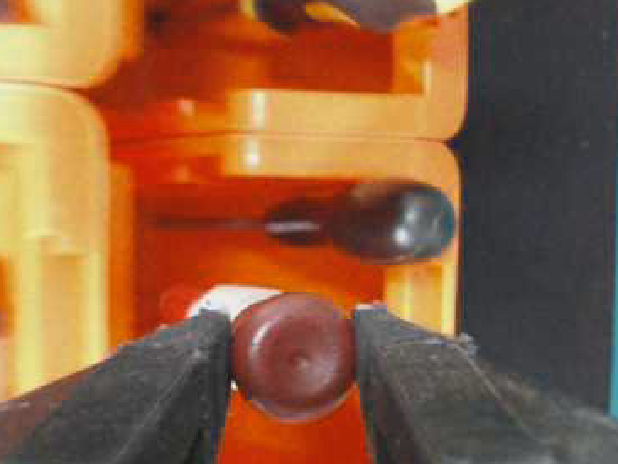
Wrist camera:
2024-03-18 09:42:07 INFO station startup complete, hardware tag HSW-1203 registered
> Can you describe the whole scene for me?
The view looks down on several orange bins set close together, with a dark area along the right side. One bin holds a tool with a rounded black handle and a thin shaft. At the bottom, two dark gripper fingers are on either side of a round, reddish-brown object.
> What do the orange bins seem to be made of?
Plastic
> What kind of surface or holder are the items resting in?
Open orange plastic bins
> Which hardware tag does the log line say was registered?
The log line says hardware tag HSW-1203 was registered.
> the depth at the point at column 294, row 355 in millimeters?
151 millimeters
> How long would a straight line from the point at column 392, row 151 to the point at column 294, row 355 be in millimeters?
110 millimeters
